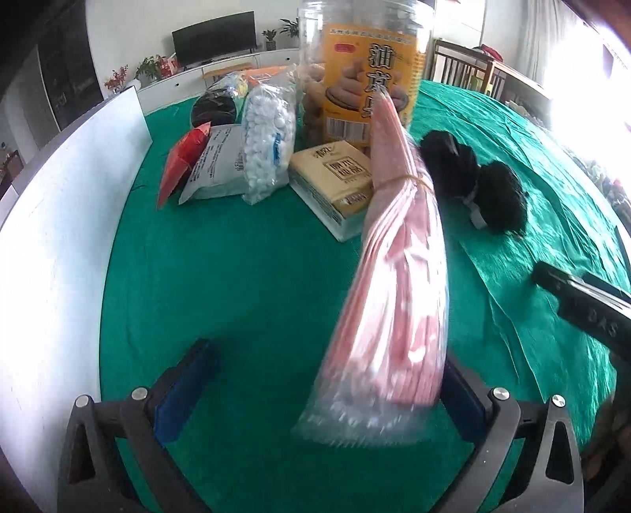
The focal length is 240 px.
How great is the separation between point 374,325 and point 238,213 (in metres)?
0.13

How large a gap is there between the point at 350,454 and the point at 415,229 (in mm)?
102

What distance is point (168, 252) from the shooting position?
0.15 meters

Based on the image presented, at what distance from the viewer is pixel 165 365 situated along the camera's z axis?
105 mm

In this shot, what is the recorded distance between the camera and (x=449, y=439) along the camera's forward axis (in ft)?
0.28

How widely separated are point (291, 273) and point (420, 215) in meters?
0.08

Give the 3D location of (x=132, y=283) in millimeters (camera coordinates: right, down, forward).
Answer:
(-131, 10, 133)

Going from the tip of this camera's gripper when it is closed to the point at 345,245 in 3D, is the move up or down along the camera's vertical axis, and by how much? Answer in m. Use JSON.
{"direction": "up", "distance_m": 0.049}

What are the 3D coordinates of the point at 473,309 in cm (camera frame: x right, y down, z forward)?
(9.2, 2.4, 12.3)

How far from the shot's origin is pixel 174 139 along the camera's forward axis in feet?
0.83

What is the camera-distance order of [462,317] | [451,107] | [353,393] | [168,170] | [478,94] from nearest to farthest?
[353,393] < [462,317] < [168,170] < [451,107] < [478,94]

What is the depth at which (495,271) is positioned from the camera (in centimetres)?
13.7

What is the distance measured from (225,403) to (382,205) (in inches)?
4.59

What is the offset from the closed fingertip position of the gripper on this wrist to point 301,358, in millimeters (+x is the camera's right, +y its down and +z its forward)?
(-8, 8, -19)

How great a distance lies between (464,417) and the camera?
65 millimetres

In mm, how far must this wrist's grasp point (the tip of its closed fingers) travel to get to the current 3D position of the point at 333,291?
24

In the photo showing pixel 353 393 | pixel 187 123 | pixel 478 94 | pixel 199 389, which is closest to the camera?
pixel 353 393

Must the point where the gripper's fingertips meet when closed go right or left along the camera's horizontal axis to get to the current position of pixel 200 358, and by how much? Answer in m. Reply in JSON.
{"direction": "left", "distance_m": 0.051}

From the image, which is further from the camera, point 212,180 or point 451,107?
point 451,107

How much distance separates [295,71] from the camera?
0.490 ft

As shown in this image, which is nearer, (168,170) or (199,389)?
(199,389)

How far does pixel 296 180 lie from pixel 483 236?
14.6cm

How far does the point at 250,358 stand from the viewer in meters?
0.11

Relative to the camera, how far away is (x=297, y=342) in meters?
0.12

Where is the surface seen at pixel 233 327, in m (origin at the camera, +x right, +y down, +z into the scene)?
(-0.045, 0.030, 0.119)

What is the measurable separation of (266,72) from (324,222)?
1.402 feet

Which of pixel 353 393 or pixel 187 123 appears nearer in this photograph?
pixel 353 393
